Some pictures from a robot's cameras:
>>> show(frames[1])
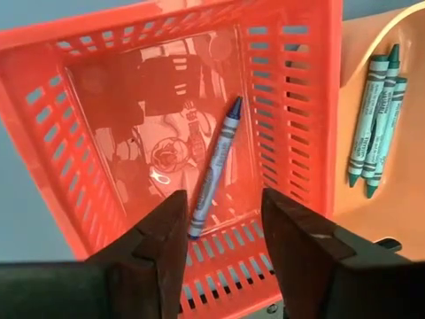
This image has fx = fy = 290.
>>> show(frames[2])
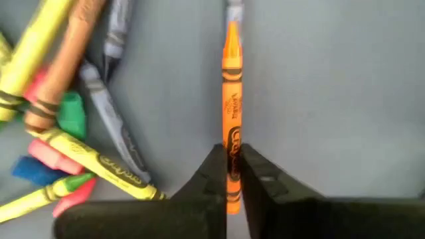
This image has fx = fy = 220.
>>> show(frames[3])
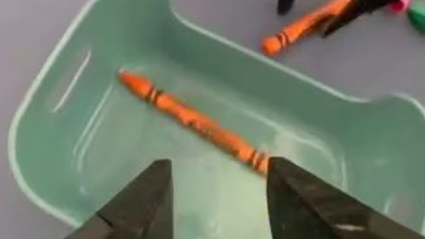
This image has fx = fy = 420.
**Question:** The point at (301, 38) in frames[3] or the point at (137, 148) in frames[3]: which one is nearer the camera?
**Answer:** the point at (137, 148) in frames[3]

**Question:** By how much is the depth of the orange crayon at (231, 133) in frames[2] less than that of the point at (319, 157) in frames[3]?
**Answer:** 5.0 in

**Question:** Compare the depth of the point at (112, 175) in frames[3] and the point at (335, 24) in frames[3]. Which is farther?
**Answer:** the point at (335, 24) in frames[3]

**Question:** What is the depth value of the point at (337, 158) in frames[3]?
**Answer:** 9.0 in

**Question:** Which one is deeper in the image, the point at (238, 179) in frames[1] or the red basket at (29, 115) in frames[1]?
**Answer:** the point at (238, 179) in frames[1]

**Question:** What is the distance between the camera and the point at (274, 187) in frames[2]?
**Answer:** 2.5 in

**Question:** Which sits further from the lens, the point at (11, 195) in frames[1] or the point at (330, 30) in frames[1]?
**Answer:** the point at (11, 195) in frames[1]

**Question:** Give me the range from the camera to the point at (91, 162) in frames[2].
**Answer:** 4.0 in

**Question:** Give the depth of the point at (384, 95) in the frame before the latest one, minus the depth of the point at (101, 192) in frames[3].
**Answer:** -2.9 in

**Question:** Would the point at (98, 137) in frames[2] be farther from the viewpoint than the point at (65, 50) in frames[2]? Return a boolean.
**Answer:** true

